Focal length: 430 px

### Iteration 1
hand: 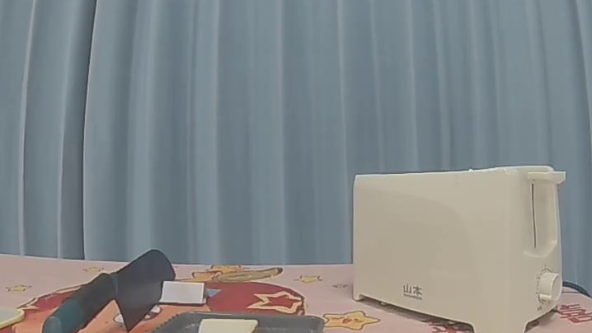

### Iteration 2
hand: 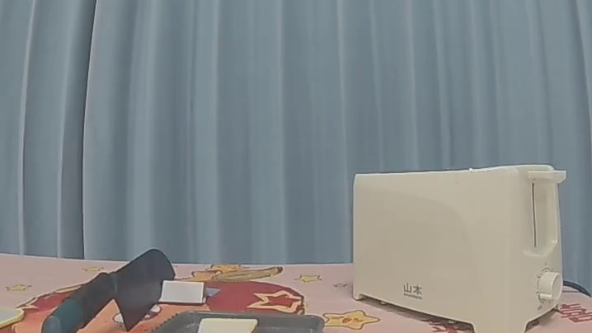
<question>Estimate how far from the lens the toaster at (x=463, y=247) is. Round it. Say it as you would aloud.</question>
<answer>forty centimetres</answer>
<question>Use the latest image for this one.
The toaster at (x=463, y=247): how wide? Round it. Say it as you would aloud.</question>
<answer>fifteen centimetres</answer>
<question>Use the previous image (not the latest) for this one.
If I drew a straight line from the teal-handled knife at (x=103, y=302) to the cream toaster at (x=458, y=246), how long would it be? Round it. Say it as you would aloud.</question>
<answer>thirty-four centimetres</answer>
